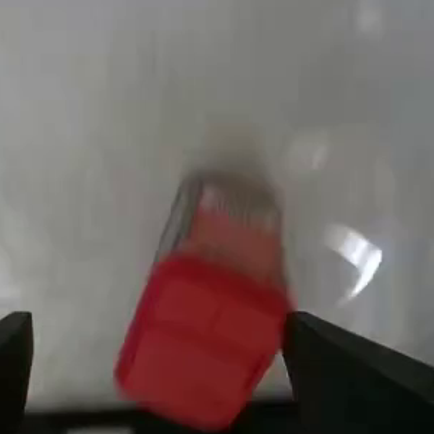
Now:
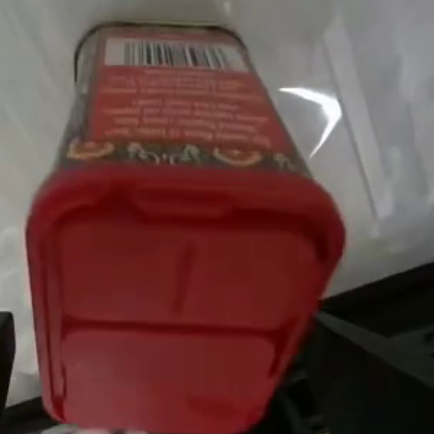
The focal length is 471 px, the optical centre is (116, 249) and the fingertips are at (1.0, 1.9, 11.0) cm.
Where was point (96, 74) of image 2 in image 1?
[197, 205]
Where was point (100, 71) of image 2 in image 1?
[199, 204]
